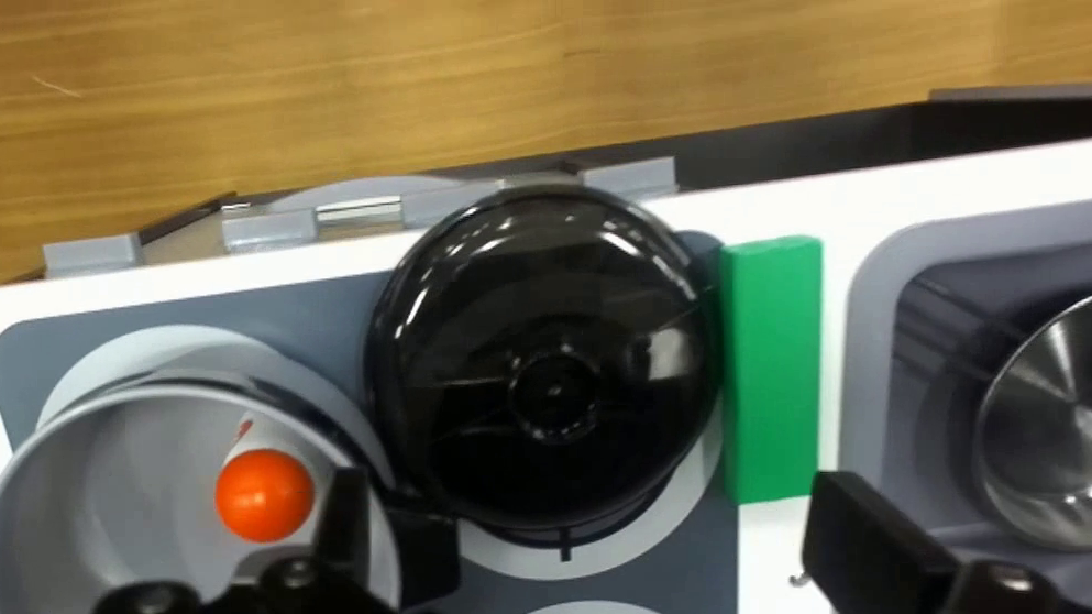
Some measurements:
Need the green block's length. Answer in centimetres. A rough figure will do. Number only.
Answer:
9
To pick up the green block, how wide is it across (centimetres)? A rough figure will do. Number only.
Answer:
3
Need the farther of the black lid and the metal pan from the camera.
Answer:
metal pan
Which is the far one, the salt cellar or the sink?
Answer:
sink
